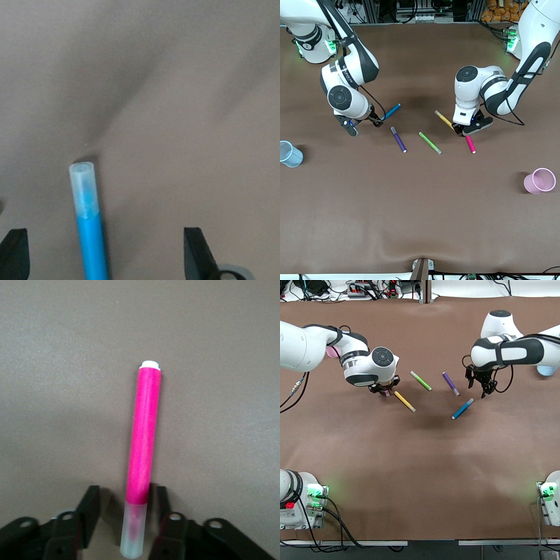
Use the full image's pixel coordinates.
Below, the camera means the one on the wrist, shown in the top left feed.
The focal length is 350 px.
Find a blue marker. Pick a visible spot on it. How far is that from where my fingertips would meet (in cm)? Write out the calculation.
Where the fingertips would meet: at (105, 240), depth ≈ 16.4 cm
Blue marker: at (91, 244), depth ≈ 23.2 cm
Forward = object depth − fingertip depth = 23.2 − 16.4 = 6.8 cm
Right of the fingertips ≈ -1.4 cm
Down from the fingertips ≈ 2.7 cm
Distance = √(forward² + right² + down²) = √(6.8² + (-1.4)² + 2.7²) = 7.4 cm
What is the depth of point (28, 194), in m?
0.222
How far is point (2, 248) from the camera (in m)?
0.134
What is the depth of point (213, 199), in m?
0.251
